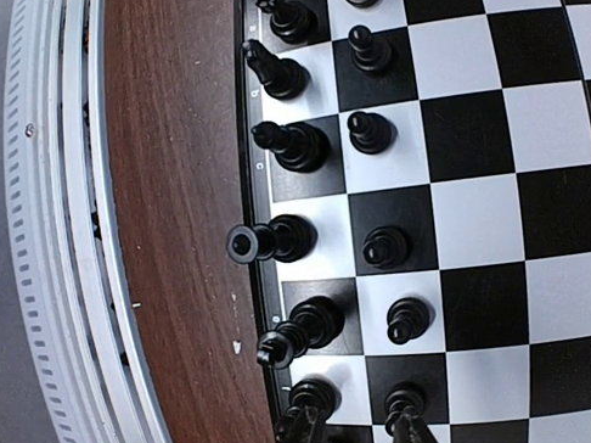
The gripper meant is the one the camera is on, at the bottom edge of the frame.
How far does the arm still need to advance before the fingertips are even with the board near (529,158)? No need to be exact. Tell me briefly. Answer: 7 centimeters in the pointing direction.
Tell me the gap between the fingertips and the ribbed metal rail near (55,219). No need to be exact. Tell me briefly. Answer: 24 centimeters in a straight line.
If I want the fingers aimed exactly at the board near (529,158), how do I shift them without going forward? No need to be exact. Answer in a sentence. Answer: Move 6 centimeters to the right and 5 centimeters up to align with the board near (529,158).
